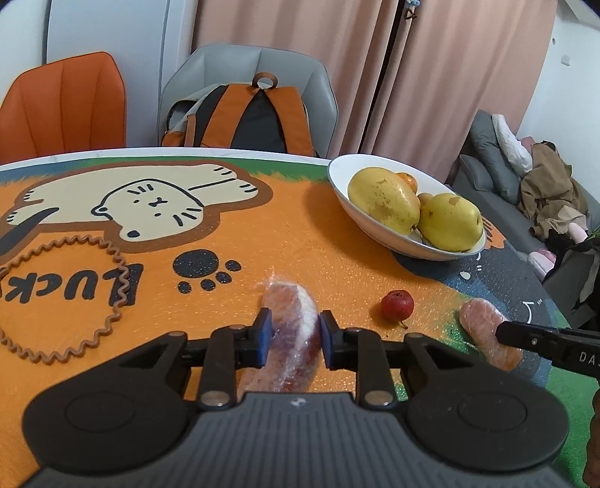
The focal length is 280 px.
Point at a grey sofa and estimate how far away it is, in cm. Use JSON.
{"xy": [488, 180], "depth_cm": 156.8}
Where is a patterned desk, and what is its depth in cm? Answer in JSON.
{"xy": [308, 240], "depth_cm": 25.9}
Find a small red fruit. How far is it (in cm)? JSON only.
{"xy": [398, 305], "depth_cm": 19.1}
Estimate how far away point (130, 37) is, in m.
0.574
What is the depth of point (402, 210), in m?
0.236
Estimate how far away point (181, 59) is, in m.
0.770
